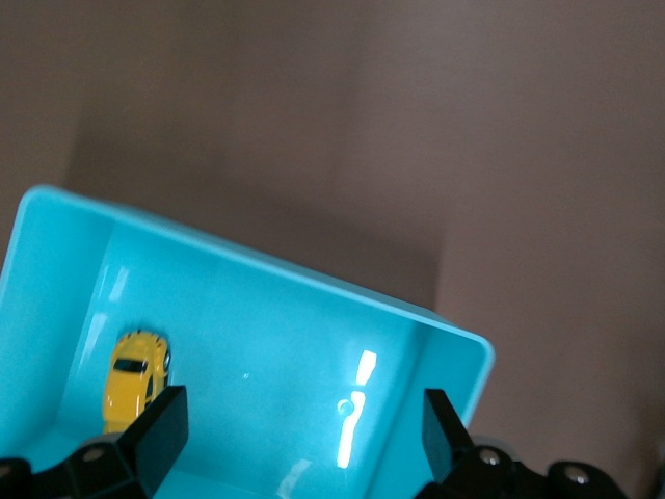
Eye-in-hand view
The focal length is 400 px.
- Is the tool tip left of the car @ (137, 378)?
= No.
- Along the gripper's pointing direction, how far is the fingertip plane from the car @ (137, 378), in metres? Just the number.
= 0.15
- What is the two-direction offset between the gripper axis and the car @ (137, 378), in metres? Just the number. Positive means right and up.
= -0.15, -0.06
